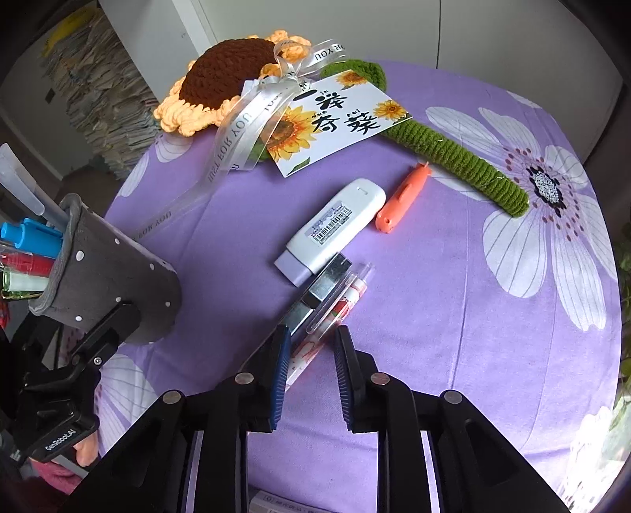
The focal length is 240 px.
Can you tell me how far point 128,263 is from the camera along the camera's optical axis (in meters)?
0.108

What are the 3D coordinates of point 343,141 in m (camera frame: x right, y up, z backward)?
(0.021, 0.090, -0.153)

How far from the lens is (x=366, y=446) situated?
10.2 cm

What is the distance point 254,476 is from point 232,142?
22.2 centimetres

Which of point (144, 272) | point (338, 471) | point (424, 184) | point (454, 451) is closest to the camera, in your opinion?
point (454, 451)

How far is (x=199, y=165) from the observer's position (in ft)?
0.683

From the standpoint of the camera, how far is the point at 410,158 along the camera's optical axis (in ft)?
0.544

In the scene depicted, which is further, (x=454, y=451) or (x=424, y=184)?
(x=424, y=184)

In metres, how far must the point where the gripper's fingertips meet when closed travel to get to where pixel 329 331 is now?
0.009

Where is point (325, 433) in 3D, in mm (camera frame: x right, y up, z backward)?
(6, -87, -109)

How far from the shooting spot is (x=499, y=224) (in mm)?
134

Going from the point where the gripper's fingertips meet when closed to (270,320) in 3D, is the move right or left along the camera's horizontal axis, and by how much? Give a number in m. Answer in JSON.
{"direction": "left", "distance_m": 0.026}

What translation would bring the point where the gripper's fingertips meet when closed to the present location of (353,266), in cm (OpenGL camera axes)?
(2.2, 3.9, -1.3)

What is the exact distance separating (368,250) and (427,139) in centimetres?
9.6

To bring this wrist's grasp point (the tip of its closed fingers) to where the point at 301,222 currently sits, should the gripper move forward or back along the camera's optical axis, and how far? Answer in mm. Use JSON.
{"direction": "forward", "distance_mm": 30}

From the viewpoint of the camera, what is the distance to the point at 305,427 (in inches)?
4.39

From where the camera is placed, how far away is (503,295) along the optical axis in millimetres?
118

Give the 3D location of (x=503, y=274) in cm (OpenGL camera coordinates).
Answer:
(12.3, -0.3, -12.2)

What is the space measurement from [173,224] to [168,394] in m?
0.160

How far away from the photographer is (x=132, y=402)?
12.9 centimetres

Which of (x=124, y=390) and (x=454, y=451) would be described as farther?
(x=124, y=390)

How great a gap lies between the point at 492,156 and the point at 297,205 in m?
0.180

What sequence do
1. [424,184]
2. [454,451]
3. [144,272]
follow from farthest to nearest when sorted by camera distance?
1. [424,184]
2. [144,272]
3. [454,451]

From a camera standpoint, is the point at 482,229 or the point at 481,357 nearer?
the point at 481,357

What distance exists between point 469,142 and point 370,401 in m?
0.221

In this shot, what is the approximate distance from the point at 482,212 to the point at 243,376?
0.581 feet

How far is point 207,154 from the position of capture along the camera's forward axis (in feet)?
0.700
